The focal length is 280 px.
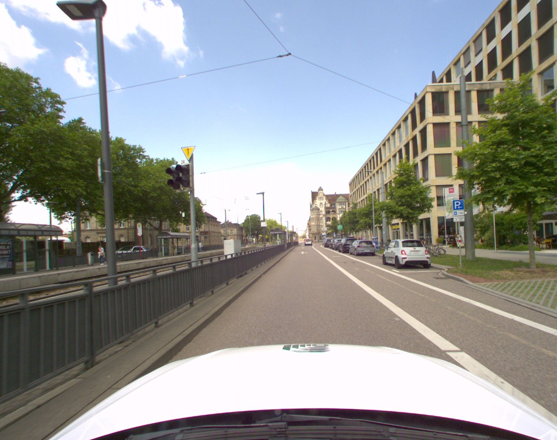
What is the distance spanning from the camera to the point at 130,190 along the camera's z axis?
39.9 m

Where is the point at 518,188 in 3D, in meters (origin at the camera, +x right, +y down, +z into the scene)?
(8.89, -1.16, 9.77)

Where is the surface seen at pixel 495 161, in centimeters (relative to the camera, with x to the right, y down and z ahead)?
(844, -226, 1040)

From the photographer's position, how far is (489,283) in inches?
329

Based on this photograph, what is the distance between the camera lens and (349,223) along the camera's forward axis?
49.4 meters

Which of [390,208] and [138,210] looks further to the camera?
[138,210]

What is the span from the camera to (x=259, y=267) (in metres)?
14.6

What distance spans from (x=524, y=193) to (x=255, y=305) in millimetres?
11260

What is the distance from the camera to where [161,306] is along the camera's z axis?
4866 millimetres

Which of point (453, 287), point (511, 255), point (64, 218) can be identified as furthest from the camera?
point (64, 218)

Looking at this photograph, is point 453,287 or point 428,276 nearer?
point 453,287

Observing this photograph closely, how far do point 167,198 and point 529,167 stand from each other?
46.9 m

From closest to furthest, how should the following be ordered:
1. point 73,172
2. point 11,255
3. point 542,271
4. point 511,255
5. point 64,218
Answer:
point 542,271 → point 511,255 → point 11,255 → point 73,172 → point 64,218

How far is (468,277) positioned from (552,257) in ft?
29.4

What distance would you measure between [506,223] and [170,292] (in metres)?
25.2

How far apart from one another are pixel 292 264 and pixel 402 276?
26.5 feet

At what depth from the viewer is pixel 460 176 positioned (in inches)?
458

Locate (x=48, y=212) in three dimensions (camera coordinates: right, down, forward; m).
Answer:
(-29.87, -0.75, 39.76)

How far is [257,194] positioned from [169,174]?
12255 mm

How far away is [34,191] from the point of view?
3083 cm

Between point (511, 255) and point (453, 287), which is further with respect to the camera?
point (511, 255)

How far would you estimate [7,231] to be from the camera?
1626cm

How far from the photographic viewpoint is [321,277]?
1118 centimetres
